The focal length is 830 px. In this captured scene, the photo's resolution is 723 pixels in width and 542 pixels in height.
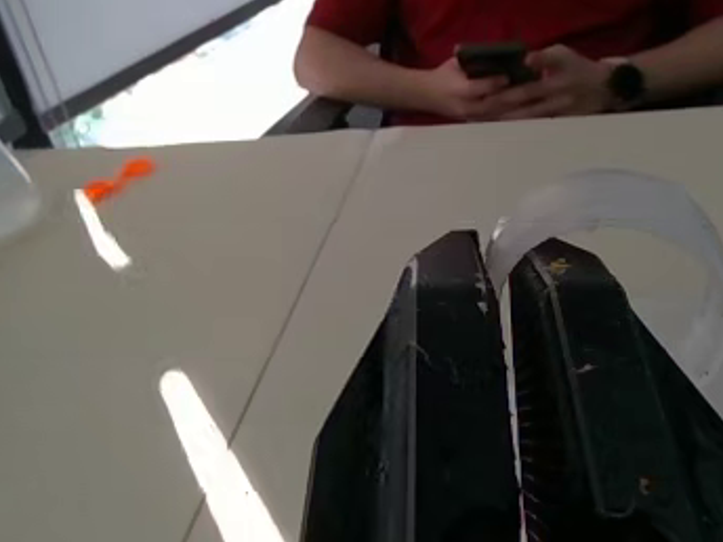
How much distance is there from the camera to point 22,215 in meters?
0.707

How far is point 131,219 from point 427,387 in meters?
0.651

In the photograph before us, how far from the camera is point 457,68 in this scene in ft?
3.196

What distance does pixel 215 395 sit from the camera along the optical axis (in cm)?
48.5

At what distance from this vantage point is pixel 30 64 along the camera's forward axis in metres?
1.125

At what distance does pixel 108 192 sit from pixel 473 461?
71.5 cm

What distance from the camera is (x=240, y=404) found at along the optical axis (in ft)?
1.560

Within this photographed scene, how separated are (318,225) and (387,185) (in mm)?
72

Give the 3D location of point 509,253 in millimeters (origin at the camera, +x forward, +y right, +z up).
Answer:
(92, 17, 2)

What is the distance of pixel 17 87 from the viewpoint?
1.104 metres

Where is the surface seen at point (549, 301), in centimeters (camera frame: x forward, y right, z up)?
(7.8, 1.8, -0.3)

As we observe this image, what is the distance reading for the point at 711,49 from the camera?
3.118 feet

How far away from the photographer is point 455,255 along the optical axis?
88 mm

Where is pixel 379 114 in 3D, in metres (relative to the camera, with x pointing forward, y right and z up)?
(1.190, 0.026, 0.228)

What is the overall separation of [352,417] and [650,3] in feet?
3.541

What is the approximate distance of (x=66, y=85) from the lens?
1180 millimetres

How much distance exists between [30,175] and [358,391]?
78.7 cm

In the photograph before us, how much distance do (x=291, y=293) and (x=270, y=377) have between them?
82 millimetres
